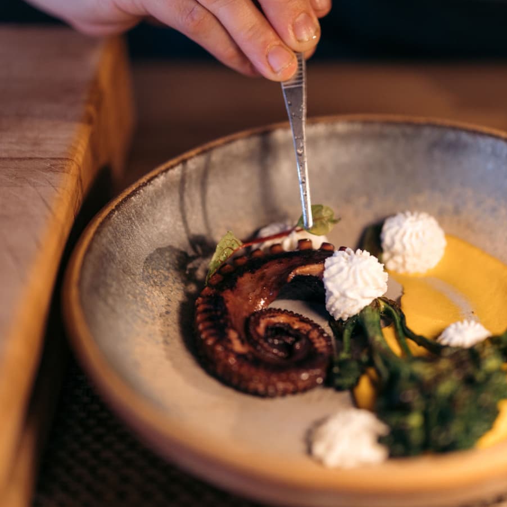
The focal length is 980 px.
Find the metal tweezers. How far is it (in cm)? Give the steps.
Pixel: (299, 131)
Opposite edges: (297, 54), (306, 228)
Size in the image = sqrt((306 - 297)^2 + (228 - 54)^2) = 174 px
Actual size ≈ 7.9 cm
Depth = focal length * actual size / size in the image = 980 * 7.9 / 174 = 44.5 cm
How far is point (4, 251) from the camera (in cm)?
36.9
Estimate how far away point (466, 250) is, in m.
0.457
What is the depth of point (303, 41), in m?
0.442
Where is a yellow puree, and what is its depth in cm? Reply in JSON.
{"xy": [493, 312], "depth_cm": 41.6}
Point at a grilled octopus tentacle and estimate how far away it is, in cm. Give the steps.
Pixel: (261, 327)
Opposite edges: (262, 251), (263, 395)
Size in the image = sqrt((263 - 262)^2 + (395 - 251)^2) = 144 px
Actual size ≈ 5.8 cm
Depth = focal length * actual size / size in the image = 980 * 5.8 / 144 = 39.5 cm
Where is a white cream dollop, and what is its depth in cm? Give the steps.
Pixel: (349, 439)
Opposite edges: (310, 443), (388, 431)
Size in the image = sqrt((388 - 310)^2 + (443 - 431)^2) = 79 px
Actual size ≈ 2.7 cm
Depth = focal length * actual size / size in the image = 980 * 2.7 / 79 = 33.5 cm
